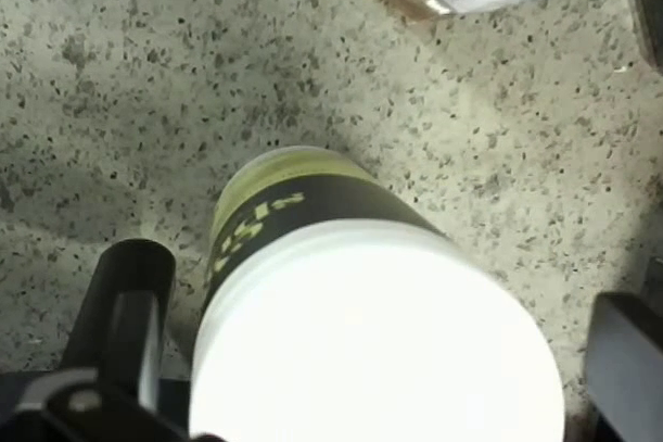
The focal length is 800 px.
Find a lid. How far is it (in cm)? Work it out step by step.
Location: (387, 367)
Opposite edges: (194, 372), (549, 349)
Size in pixels = √((549 − 194)² + (372 − 349)²) = 356 px
True size ≈ 8.0 cm
Depth = focal length × true size / size in pixels = 800 × 8.0 / 356 = 18.0 cm
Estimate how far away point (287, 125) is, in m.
0.369
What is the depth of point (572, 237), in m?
0.381
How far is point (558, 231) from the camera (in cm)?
38.0
